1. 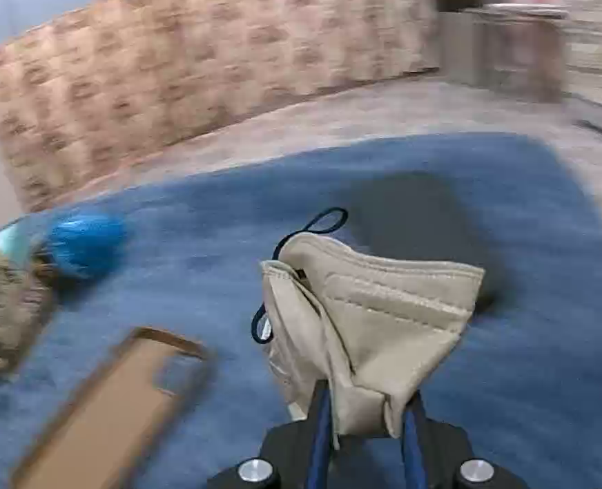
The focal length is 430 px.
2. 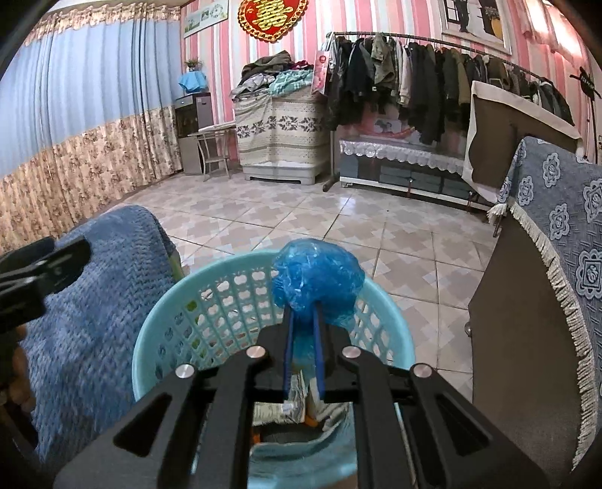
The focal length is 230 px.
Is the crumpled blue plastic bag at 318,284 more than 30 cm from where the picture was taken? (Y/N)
N.
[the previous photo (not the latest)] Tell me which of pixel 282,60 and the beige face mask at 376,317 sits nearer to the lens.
The beige face mask at 376,317.
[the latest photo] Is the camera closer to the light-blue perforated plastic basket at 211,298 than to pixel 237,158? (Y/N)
Y.
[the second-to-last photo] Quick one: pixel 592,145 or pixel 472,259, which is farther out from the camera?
Pixel 592,145.
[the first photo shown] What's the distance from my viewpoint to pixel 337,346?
12.4 cm.
